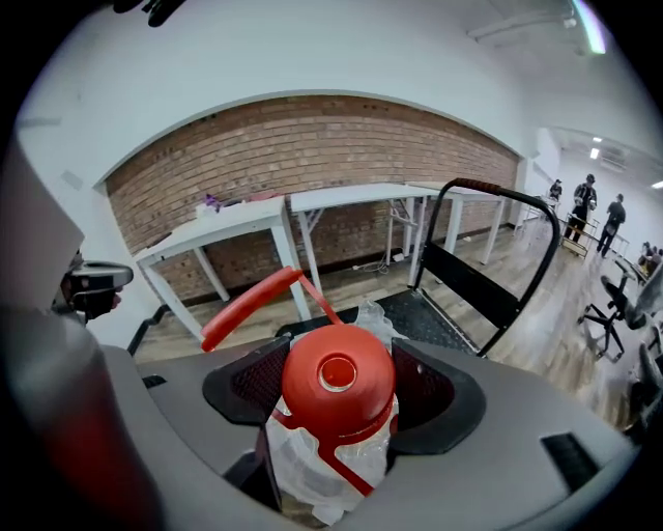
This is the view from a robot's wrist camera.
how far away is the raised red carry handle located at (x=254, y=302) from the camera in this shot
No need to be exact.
110 millimetres
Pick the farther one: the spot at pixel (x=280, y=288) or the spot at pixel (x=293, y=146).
The spot at pixel (x=293, y=146)
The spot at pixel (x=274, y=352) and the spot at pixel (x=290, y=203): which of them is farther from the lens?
The spot at pixel (x=290, y=203)
